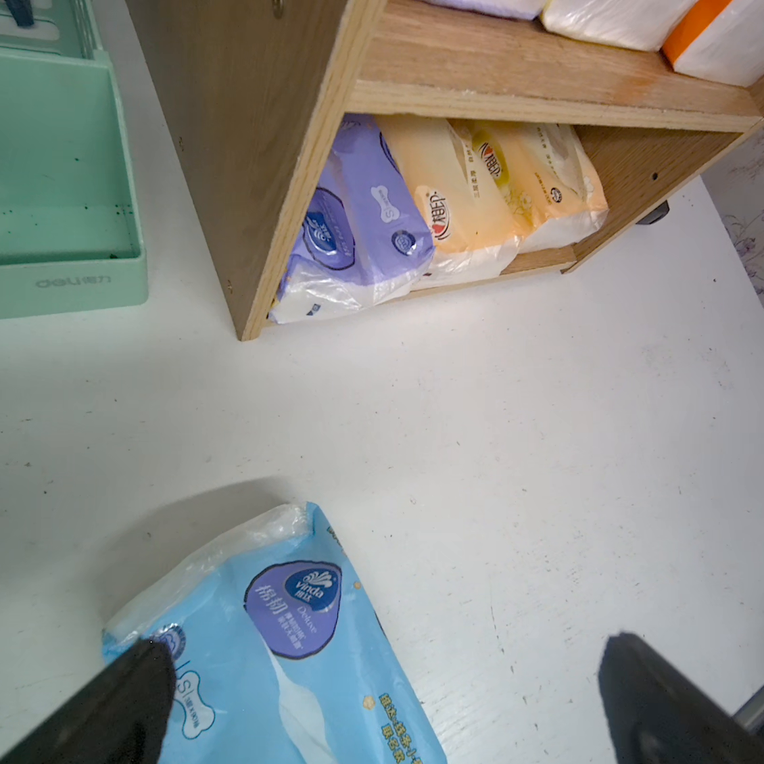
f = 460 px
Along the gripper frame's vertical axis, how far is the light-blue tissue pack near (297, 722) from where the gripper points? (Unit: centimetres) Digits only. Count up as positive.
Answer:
-10.5
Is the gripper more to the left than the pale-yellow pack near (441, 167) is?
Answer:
yes
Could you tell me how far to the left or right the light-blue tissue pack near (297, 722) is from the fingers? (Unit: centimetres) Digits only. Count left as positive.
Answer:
3.8
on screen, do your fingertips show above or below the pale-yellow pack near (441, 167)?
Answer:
below
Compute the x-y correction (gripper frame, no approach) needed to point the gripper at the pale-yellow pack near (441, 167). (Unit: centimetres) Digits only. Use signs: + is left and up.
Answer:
[-3.3, 8.1]
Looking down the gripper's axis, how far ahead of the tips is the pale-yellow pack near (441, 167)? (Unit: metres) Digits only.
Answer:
0.265
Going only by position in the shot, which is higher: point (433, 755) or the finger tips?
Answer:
the finger tips
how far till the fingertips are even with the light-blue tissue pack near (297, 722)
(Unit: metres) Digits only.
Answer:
0.047
